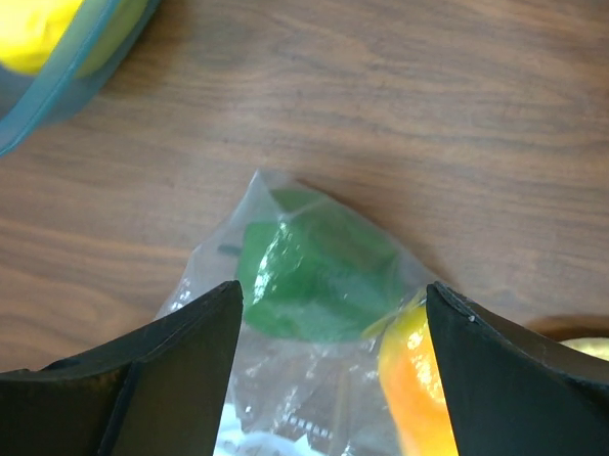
Input: If the two objects switched spots, which would shift left in the camera's view, the white label located at <260, 454> or the yellow bell pepper located at <35, 14>?
Output: the white label
Input: Of the two sideways gaps around the yellow bell pepper located at <35, 14>, is the gap to the left border the larger one?
Output: no
